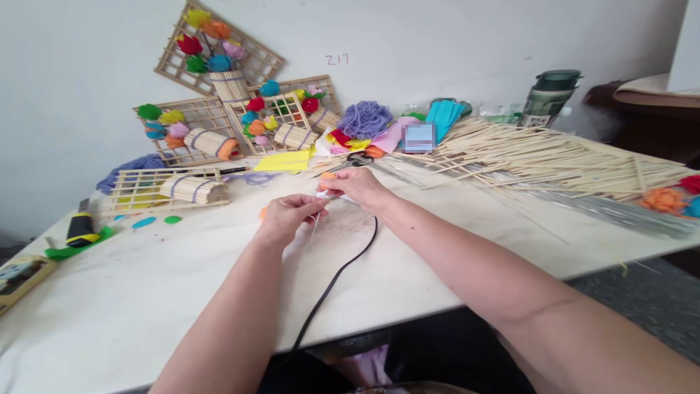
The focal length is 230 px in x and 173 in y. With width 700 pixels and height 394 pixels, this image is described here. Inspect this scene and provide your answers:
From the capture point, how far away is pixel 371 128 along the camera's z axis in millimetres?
560

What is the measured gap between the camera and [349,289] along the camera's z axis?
294mm

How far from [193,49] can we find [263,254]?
0.613 meters

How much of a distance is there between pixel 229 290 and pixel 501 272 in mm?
271

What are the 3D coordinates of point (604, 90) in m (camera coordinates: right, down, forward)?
(0.945, -0.529, 0.853)

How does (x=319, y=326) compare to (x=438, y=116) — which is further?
(x=438, y=116)

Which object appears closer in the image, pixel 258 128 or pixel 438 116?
pixel 258 128

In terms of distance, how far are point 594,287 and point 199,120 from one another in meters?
1.624

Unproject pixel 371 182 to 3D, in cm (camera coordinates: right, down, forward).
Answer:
(2.9, -2.6, 31.1)

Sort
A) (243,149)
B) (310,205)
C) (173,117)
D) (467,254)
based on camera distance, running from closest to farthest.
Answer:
(467,254)
(310,205)
(173,117)
(243,149)

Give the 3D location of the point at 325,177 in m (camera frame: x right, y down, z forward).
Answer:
(-0.037, -0.039, 0.346)

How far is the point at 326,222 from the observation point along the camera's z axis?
1.322 ft

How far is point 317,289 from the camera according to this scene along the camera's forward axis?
297 millimetres

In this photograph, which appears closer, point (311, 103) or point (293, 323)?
point (293, 323)

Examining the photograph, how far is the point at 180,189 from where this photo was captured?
17.50 inches

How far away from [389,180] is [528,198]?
240 millimetres

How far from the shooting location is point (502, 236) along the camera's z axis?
33.2cm

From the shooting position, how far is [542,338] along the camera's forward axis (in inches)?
7.81

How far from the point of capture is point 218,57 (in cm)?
50.9

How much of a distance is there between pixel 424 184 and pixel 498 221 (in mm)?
155

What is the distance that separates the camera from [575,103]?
0.874m

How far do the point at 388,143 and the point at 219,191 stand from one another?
42.9 centimetres

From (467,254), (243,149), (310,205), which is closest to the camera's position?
(467,254)
